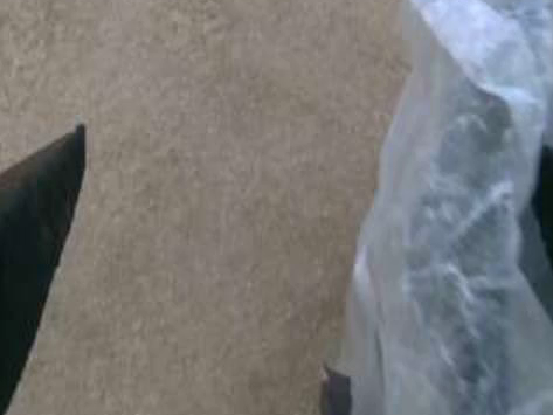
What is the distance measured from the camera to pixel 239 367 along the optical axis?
1.163ft

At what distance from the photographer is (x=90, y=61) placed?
0.38 metres

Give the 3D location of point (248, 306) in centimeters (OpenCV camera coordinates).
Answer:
(-1.8, 4.6, 35.9)

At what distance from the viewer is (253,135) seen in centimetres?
37.2

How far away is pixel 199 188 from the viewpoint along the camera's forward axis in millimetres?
369

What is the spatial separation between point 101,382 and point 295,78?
0.624 feet

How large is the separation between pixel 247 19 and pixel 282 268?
128 millimetres

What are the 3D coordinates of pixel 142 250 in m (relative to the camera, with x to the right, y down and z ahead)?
(-0.086, 0.021, 0.365)

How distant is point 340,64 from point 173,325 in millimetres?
166

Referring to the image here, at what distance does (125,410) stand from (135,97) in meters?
0.15

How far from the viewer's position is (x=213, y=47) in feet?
1.25

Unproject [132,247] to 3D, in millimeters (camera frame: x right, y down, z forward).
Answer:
(-92, 19, 365)

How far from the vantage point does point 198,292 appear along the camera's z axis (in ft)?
1.18

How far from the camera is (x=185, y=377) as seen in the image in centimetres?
35.4

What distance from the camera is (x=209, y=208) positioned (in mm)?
367

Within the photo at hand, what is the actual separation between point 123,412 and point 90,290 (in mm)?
60

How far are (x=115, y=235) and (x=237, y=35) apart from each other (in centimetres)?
12.8

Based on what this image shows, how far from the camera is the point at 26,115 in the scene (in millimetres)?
378
